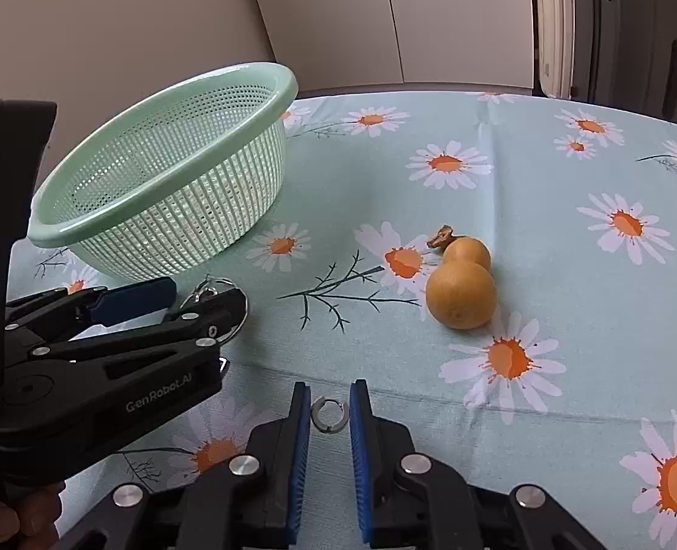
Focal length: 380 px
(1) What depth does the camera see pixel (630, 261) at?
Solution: 16.5 cm.
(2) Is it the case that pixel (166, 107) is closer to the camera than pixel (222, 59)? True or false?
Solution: True.
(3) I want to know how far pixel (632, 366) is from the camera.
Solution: 12.9 cm.
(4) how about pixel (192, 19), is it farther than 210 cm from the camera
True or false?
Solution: False.
